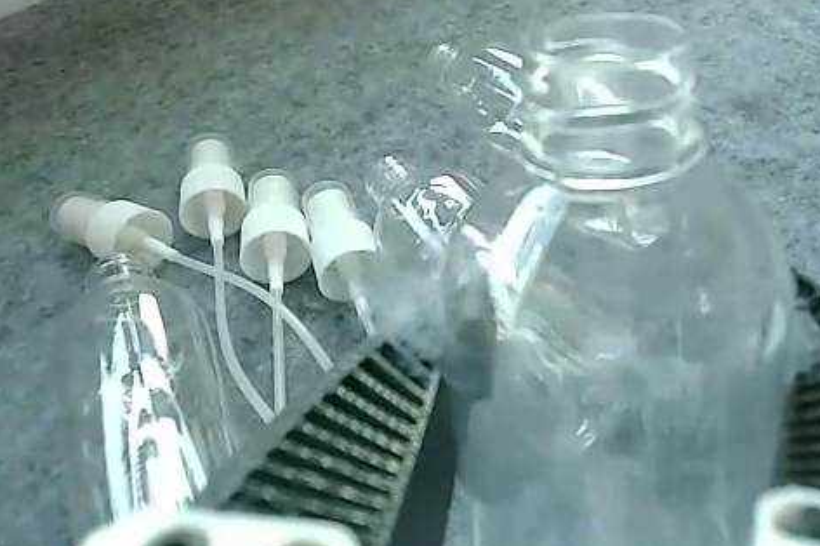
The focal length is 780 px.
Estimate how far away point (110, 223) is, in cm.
26.5
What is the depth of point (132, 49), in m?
0.382
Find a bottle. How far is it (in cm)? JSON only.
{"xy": [150, 426], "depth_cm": 22.8}
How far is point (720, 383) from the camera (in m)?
0.101
